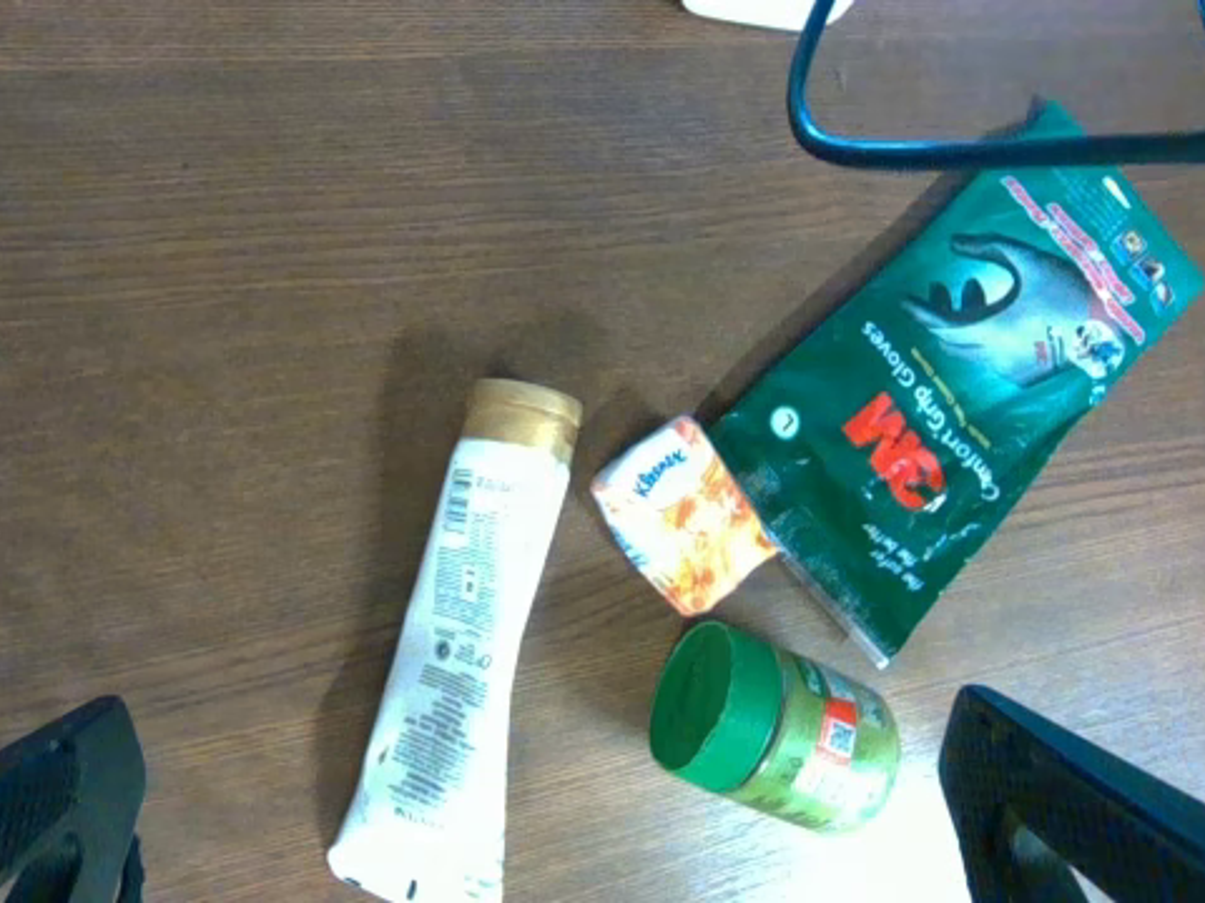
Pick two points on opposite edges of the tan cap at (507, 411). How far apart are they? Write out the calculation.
Real span ~ 4.3 cm
Edge pixels: (471, 402), (575, 430)
Span in the image = sqrt((575 - 471)**2 + (430 - 402)**2) = 108 px
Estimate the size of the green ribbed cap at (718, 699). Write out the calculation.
Real span ~ 6.1 cm
Edge pixels: (687, 779), (745, 634)
Span in the image = sqrt((745 - 687)**2 + (779 - 634)**2) = 156 px
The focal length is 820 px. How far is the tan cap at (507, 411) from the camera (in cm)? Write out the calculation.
Depth = focal length * real span / span in the image = 820 * 4.3 / 108 = 32.6 cm
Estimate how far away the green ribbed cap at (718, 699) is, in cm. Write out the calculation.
Depth = focal length * real span / span in the image = 820 * 6.1 / 156 = 32.1 cm
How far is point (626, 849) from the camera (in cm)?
36.2
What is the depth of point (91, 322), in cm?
32.9
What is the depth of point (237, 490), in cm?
33.7
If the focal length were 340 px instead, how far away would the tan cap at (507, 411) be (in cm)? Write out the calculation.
Depth = focal length * real span / span in the image = 340 * 4.3 / 108 = 13.5 cm
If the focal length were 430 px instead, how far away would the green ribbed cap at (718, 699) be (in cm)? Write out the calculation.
Depth = focal length * real span / span in the image = 430 * 6.1 / 156 = 16.8 cm
